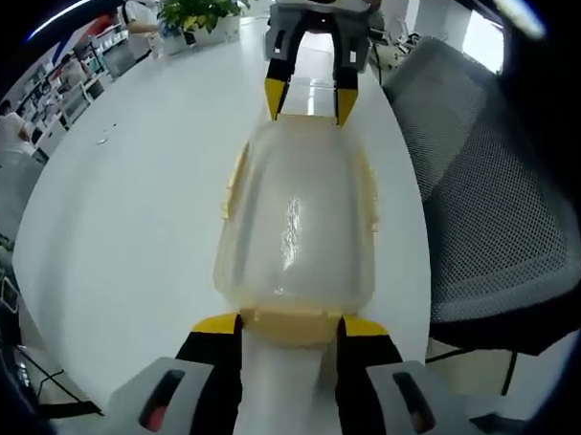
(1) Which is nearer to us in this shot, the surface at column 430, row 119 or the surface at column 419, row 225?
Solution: It looks like the surface at column 419, row 225 is nearer.
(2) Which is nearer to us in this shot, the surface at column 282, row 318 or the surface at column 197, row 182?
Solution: It looks like the surface at column 282, row 318 is nearer.
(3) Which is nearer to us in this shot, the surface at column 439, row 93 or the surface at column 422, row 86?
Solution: It looks like the surface at column 439, row 93 is nearer.
